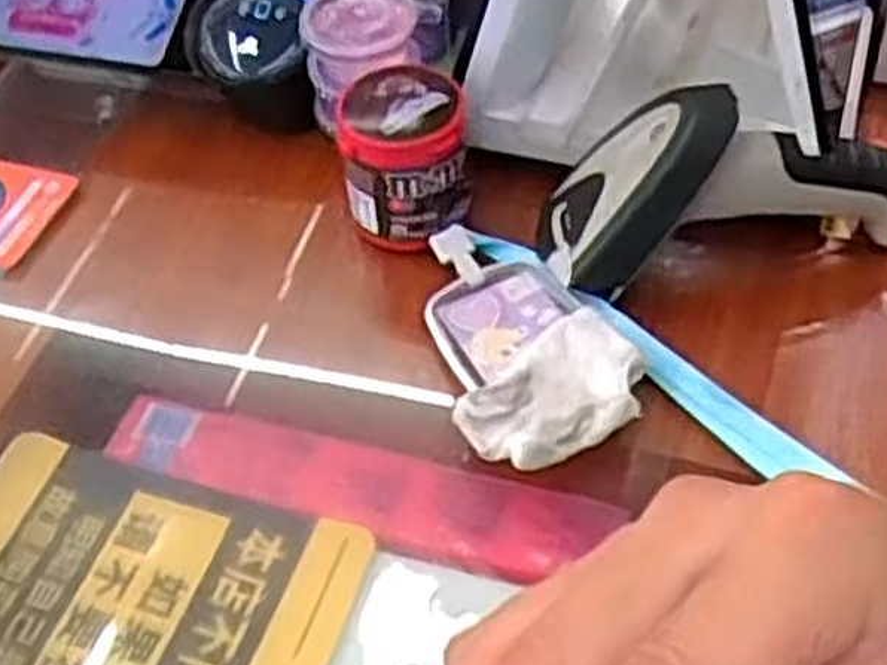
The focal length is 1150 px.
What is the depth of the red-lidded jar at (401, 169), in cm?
60.7
